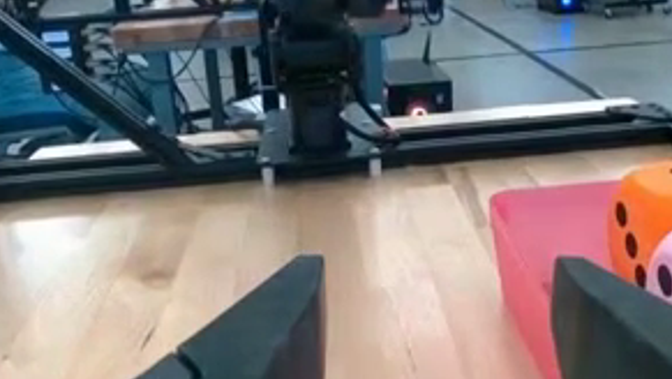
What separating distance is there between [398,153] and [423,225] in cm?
15.4

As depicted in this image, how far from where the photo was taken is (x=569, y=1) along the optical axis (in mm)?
5271

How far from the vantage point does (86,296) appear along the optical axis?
22.04 inches

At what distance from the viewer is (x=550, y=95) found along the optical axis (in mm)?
3533

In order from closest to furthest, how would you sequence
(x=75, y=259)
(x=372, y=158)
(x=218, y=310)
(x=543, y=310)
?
(x=543, y=310), (x=218, y=310), (x=75, y=259), (x=372, y=158)

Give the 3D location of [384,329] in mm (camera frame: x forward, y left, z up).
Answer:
(483, -32, -89)

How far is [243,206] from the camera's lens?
0.700 metres

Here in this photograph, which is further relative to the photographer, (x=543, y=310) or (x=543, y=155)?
(x=543, y=155)

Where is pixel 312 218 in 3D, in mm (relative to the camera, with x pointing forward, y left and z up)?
(664, 19, -25)

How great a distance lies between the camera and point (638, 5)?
5262 mm

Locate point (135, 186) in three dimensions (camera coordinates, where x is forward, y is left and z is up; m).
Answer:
(0.766, 0.201, 0.004)

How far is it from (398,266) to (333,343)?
0.110 metres

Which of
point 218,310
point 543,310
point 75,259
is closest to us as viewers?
point 543,310

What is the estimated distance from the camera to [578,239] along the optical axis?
0.516 m

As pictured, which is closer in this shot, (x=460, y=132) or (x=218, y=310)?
(x=218, y=310)

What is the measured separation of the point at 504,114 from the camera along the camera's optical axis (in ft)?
2.801

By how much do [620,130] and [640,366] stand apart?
752mm

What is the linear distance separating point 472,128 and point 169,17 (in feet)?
4.545

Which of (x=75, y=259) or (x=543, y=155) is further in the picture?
(x=543, y=155)

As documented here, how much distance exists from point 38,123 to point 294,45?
4.323ft

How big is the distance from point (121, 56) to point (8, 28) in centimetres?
137.0

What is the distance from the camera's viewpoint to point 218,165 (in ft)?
2.510

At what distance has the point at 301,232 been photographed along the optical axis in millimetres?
639
